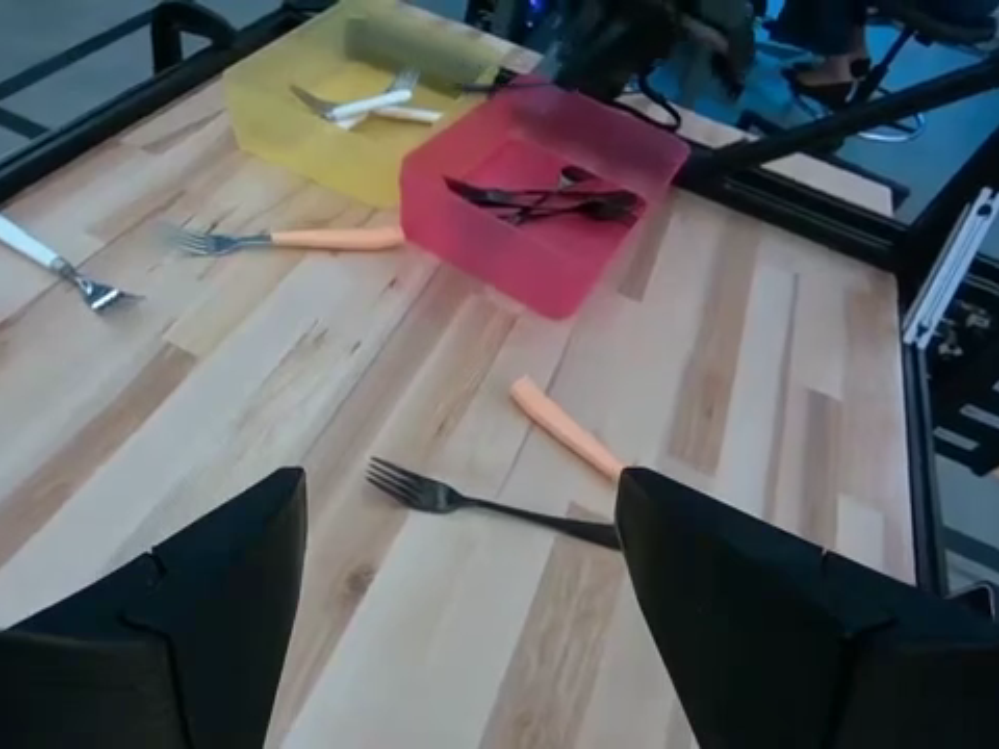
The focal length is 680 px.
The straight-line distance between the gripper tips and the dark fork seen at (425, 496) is 321 mm.
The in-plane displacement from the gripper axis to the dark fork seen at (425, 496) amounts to 4 mm to the right and 158 mm down.
